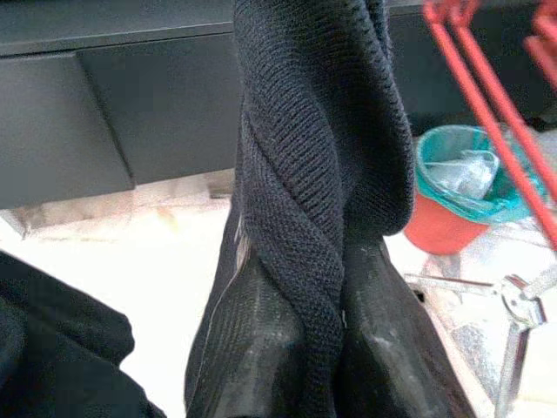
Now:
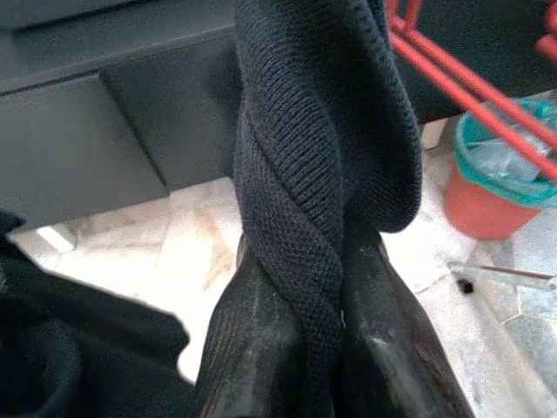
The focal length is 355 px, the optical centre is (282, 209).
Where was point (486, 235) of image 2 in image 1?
[437, 249]
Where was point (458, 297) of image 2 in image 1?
hidden
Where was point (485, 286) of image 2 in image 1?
[434, 296]
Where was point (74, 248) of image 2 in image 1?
[22, 239]
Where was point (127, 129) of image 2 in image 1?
[98, 115]
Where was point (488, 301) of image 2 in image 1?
[437, 311]
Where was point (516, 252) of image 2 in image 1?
[463, 265]
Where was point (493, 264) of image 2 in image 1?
[442, 275]
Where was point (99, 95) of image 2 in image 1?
[73, 76]
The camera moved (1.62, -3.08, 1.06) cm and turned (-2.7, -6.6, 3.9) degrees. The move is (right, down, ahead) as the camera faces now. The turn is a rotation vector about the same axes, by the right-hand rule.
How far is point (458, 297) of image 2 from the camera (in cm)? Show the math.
Match in image 1: hidden, so can't triangulate
Estimated depth: about 79.8 cm
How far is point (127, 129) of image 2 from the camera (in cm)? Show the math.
Match in image 1: (98, 115)
Lens distortion: small
Without the rotation = (98, 115) rotated by (2.7, 6.6, -3.9) degrees = (139, 113)
Disparity in y = 113 - 129 = -16 px
Pixels from centre = 113 - 209 = -96 px
Depth = (focal length * move down - pixels from centre * move ahead) / disparity = (355 * (-3.08) - (-96) * 1.06) / (-16) = (-1093.4 - (-101.76)) / (-16) = -991.64 / (-16) = 62.0 cm
